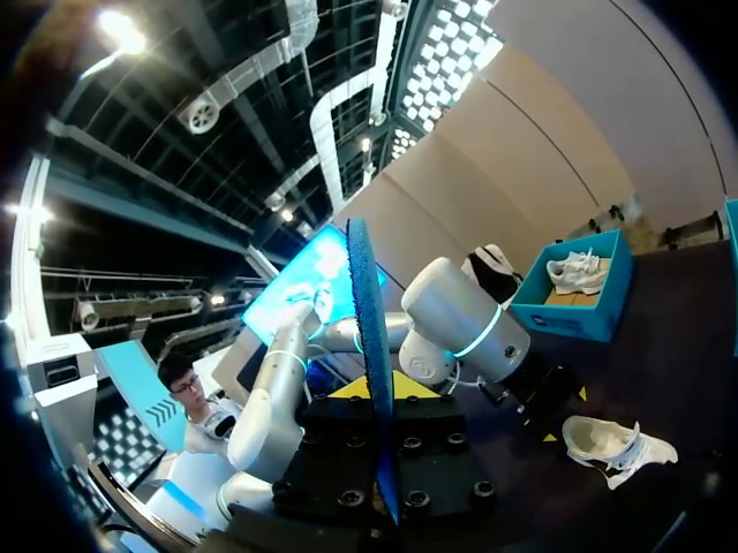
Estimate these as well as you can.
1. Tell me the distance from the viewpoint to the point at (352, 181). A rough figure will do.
6.8 m
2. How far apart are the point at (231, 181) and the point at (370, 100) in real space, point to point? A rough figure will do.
3.8 m
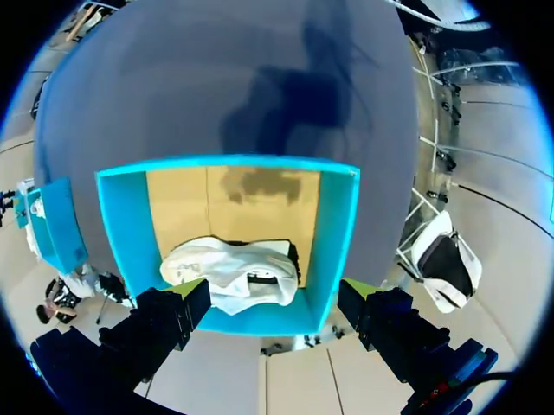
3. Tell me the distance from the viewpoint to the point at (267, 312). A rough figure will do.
0.3 m
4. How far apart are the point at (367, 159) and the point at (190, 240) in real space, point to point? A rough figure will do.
0.4 m
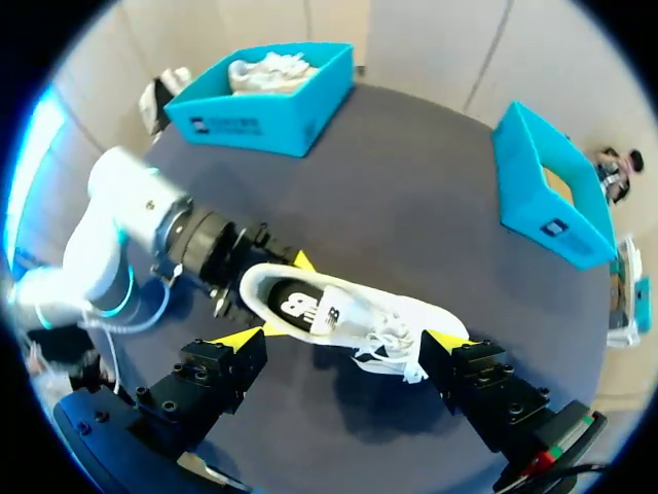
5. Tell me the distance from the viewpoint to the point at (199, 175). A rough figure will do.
0.4 m
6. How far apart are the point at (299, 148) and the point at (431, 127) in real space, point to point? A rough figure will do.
0.3 m
